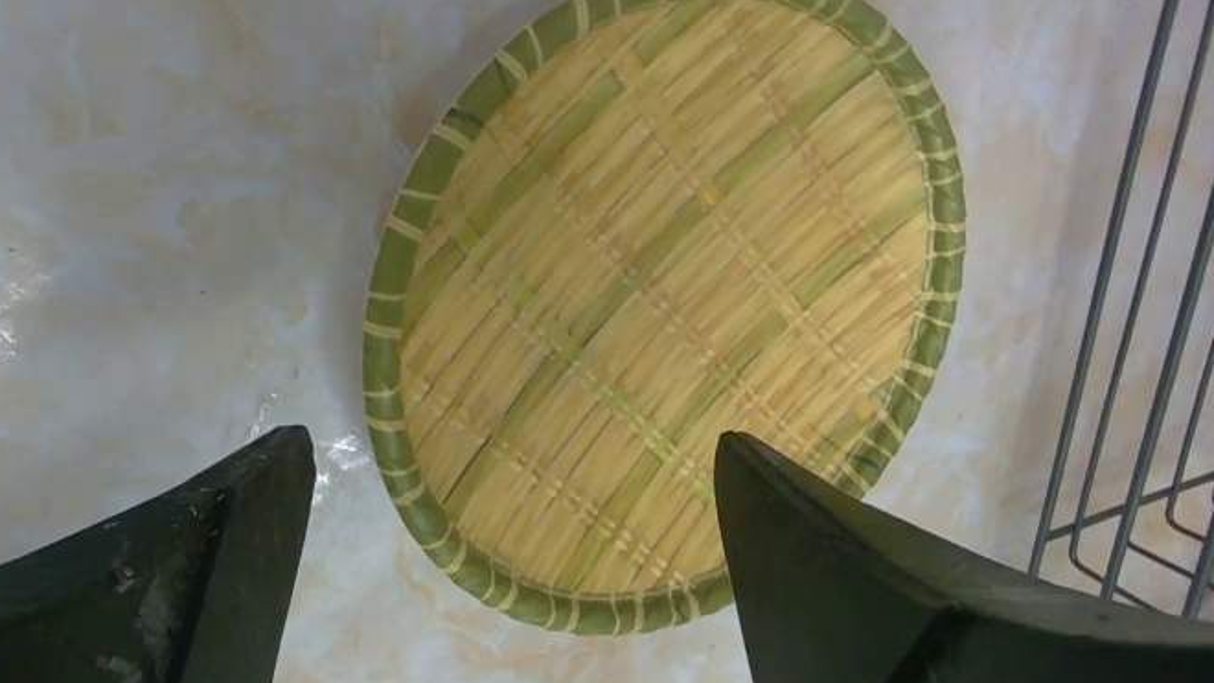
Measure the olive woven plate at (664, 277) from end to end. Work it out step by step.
Physical size ≈ 17.1 cm
Edge pixels: (416, 538), (907, 46)
Size in the image = √((907 - 416)² + (538 - 46)²) = 695 px
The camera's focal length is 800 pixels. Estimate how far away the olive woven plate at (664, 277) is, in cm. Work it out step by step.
Depth = focal length · physical size / size in the image = 800 · 17.1 / 695 = 19.7 cm
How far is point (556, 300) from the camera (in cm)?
19.7
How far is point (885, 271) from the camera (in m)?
0.23
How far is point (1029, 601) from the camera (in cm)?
7.3
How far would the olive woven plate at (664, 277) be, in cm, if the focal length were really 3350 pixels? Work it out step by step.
Depth = focal length · physical size / size in the image = 3350 · 17.1 / 695 = 82.4 cm
